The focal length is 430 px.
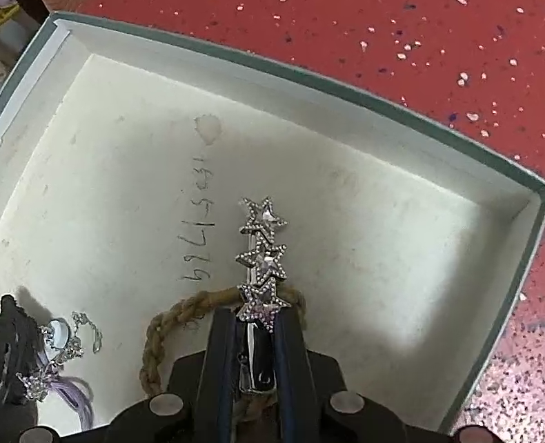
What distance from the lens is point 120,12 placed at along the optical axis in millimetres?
189

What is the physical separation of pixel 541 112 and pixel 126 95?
0.167m

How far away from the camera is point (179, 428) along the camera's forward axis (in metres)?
0.070

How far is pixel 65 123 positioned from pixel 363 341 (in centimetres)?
15.8

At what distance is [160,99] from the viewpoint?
0.166 metres

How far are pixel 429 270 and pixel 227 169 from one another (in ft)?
0.254

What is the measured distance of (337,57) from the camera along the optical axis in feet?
0.505

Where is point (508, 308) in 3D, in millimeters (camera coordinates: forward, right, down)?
(92, 58, 21)

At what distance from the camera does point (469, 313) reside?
0.379 ft

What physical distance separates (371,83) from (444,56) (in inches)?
1.23

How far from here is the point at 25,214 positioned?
173 mm

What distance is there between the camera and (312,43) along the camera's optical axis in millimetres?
158

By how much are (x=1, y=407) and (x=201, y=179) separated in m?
0.124

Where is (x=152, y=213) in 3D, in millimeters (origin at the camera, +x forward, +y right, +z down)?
(155, -44, -3)

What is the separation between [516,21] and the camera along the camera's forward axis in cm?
13.8

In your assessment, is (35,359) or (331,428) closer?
(331,428)

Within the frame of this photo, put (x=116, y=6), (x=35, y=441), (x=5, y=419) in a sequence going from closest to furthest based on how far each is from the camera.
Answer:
(x=35, y=441), (x=5, y=419), (x=116, y=6)

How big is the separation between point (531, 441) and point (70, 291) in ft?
0.588

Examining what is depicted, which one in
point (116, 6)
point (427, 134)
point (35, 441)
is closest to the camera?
point (35, 441)

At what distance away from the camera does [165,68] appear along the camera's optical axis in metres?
0.159

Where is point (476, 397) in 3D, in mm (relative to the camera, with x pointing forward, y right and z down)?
(116, 65, 56)

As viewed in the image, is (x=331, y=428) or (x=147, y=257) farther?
(x=147, y=257)
